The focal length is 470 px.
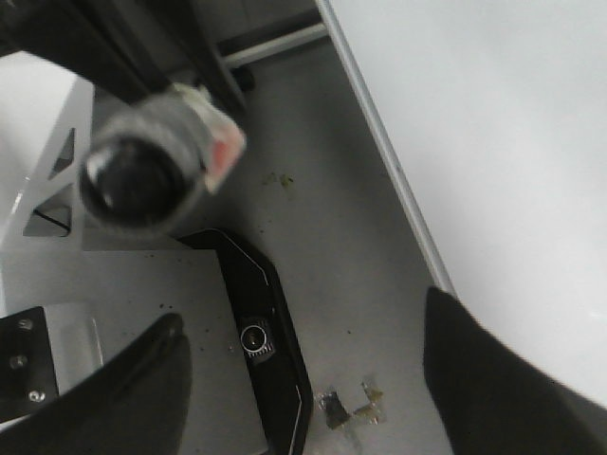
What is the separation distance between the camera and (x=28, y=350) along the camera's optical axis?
33.8 centimetres

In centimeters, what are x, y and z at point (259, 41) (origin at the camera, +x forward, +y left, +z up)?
(117.7, 10.3, 44.0)

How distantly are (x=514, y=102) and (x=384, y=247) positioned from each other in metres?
0.79

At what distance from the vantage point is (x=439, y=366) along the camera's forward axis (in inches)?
4.07

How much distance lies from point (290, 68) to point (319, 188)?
0.33 m

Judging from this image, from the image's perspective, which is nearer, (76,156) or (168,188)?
(168,188)

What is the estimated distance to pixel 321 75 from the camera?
48.07 inches

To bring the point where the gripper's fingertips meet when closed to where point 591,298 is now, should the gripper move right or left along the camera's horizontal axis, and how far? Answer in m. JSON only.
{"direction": "right", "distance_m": 0.185}

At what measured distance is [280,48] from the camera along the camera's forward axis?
1.18 m

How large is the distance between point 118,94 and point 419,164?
0.31 metres

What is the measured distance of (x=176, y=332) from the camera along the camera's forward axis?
0.10 m

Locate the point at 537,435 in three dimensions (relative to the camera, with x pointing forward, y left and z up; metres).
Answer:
(0.064, -0.032, -0.030)

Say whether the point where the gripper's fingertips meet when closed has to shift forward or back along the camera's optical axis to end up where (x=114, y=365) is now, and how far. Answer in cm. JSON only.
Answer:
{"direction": "back", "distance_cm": 3.1}

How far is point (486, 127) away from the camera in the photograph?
35.7 cm

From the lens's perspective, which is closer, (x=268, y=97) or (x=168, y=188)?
(x=168, y=188)

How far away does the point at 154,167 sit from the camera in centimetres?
8.5

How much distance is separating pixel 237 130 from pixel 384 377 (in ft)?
3.27

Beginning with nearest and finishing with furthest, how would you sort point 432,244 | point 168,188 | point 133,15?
1. point 168,188
2. point 133,15
3. point 432,244

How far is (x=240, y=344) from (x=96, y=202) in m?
0.86

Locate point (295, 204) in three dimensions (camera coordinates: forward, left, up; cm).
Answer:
(115.6, 1.3, 3.1)

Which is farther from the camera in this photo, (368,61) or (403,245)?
(403,245)

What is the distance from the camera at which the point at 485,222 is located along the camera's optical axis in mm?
370

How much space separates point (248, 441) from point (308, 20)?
0.94 m

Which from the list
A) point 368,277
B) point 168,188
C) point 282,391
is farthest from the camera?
point 368,277

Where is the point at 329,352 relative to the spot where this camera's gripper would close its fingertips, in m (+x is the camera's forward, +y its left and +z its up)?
(0.948, -0.063, -0.277)

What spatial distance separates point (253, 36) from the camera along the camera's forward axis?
1.16m

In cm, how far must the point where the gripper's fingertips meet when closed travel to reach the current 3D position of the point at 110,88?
11.7
